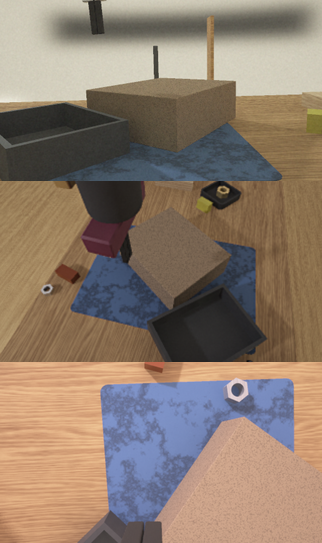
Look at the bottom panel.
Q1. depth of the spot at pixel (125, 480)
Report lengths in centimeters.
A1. 32.0

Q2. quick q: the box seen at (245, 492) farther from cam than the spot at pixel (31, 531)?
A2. no

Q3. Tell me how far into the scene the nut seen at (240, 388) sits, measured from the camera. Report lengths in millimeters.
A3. 315

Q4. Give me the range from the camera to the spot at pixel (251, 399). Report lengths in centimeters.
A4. 32.6

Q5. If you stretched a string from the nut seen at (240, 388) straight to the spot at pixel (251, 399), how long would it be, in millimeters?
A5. 29

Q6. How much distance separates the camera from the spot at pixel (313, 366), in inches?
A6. 13.0

